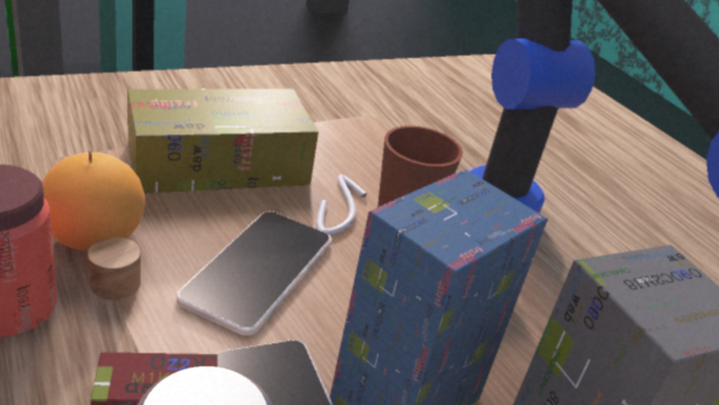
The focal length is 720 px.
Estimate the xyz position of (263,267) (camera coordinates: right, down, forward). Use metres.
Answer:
(-0.081, 0.055, 0.607)

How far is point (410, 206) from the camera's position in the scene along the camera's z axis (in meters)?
0.43

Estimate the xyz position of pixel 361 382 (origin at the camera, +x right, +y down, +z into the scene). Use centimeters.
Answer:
(0.2, 11.9, 47.5)

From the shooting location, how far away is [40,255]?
0.49m

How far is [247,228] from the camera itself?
0.65 m

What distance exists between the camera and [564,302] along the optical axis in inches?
14.79

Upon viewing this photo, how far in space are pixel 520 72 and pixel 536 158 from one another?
9.6cm

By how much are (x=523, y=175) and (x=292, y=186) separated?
0.23 meters

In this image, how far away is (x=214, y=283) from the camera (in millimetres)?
580

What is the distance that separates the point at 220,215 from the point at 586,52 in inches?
14.45

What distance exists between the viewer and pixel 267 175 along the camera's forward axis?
714 mm

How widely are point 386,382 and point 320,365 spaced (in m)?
0.09

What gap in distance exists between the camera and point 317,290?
60.6 centimetres

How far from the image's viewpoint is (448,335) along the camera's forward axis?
423mm
